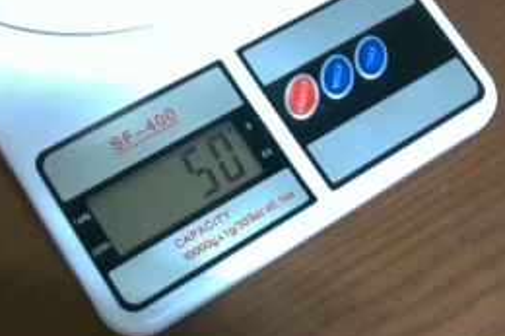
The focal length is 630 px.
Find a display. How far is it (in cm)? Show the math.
Position in the image: (210, 166)
Edges: (103, 228), (247, 144)
Size in pixels = sqrt((247 - 103)**2 + (228 - 144)**2) = 167 px
Actual size ~ 5.1 cm
Distance from the camera = focal length * actual size / size in pixels = 630 * 5.1 / 167 = 19.2 cm
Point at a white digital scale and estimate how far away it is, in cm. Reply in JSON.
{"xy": [214, 92], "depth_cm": 19.7}
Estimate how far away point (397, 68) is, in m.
0.206
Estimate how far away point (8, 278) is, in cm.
19.5
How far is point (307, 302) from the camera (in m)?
0.197
